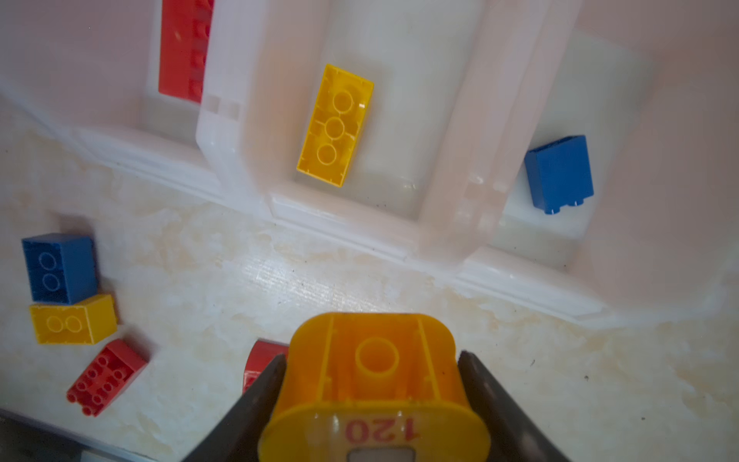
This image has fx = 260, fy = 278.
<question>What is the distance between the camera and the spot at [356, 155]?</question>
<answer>Approximately 7 inches.</answer>
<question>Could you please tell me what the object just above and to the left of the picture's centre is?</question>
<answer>A yellow toy brick</answer>
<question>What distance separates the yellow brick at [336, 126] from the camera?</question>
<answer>7 inches from the camera.</answer>
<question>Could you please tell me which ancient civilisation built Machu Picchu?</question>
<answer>The Inca</answer>
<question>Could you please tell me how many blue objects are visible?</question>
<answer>There are two blue objects.</answer>
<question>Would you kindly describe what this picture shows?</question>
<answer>An orange-tipped gripper is held over a pale, marbled surface with red, yellow and blue toy bricks, some of them inside whitish open bins.</answer>
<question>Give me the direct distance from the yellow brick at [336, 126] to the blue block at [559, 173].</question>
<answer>I get 6 inches.</answer>
